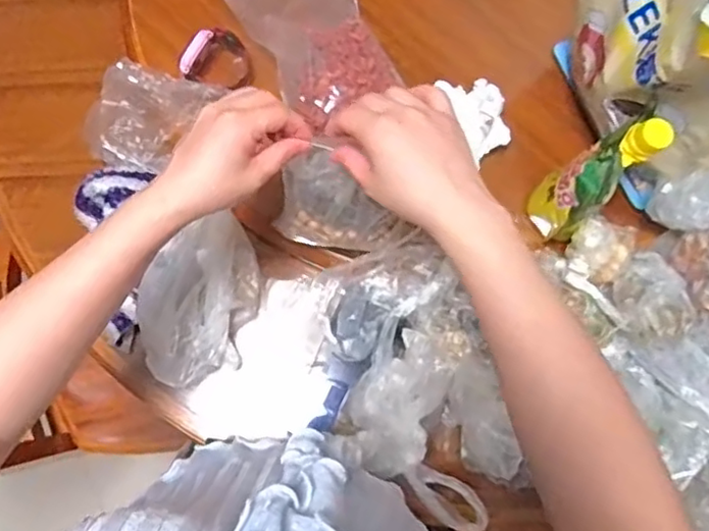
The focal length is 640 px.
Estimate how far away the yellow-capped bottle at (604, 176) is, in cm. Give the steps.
Opposite edges: (539, 233), (661, 117)
True size: about 14.3 cm
Size in the image = sqrt((661 - 539)^2 + (233 - 117)^2) = 168 px
Depth = focal length * true size / size in the image = 640 * 14.3 / 168 = 54.5 cm
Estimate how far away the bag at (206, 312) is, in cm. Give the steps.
Opposite edges: (197, 220), (196, 386)
True size: about 16.4 cm
Size in the image = sqrt((197 - 196)^2 + (386 - 220)^2) = 166 px
Depth = focal length * true size / size in the image = 640 * 16.4 / 166 = 63.2 cm
